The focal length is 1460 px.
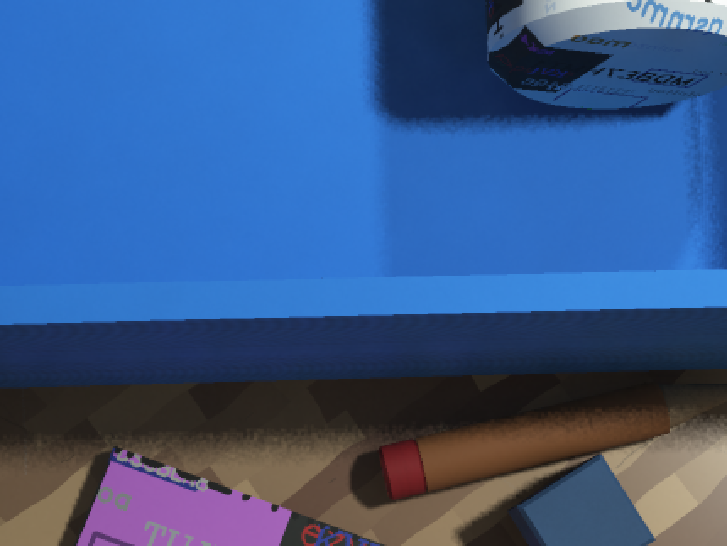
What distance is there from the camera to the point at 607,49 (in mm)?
424

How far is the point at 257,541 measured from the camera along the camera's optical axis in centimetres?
44.9

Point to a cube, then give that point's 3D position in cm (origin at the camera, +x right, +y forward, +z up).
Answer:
(580, 524), at (6.5, 43.2, -7.5)

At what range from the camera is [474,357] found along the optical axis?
0.430m

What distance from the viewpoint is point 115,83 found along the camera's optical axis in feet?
1.594

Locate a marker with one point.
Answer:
[545,435]
